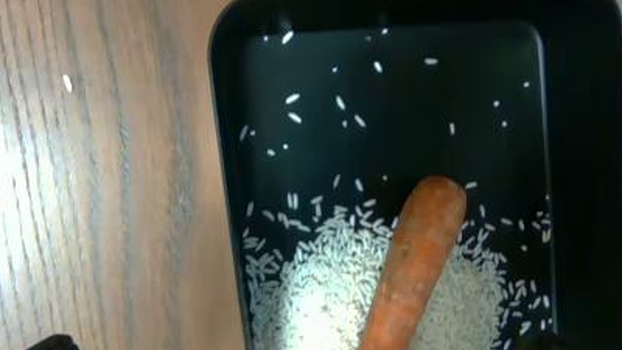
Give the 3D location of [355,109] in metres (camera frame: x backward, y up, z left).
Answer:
(-0.238, 0.030, -0.020)

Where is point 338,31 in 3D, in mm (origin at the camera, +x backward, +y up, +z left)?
(-232, 65, -12)

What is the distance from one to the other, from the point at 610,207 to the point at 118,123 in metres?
0.231

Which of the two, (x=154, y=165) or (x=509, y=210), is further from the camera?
(x=509, y=210)

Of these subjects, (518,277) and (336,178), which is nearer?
(336,178)

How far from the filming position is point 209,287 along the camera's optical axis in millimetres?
228

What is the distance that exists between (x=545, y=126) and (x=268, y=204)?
152 mm

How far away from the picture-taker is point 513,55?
0.260 m

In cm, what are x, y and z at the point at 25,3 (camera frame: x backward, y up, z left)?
(-19.9, 6.9, 11.5)

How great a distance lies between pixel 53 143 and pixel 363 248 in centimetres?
14.6

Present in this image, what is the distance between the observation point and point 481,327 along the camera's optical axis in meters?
0.266

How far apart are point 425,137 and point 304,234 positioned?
0.076m

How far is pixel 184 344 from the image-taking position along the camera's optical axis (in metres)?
0.227

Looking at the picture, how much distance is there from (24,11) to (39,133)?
0.049 meters

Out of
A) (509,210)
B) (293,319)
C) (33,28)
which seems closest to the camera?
(33,28)

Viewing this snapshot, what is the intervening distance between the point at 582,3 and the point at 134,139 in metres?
0.209

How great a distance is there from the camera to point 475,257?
0.263 m

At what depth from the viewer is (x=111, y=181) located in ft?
0.701

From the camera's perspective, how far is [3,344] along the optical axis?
0.676 feet

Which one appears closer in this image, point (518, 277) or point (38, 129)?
point (38, 129)

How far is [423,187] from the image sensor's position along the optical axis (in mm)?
231

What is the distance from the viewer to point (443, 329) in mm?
259

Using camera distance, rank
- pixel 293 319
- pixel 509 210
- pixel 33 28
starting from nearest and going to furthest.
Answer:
1. pixel 33 28
2. pixel 293 319
3. pixel 509 210
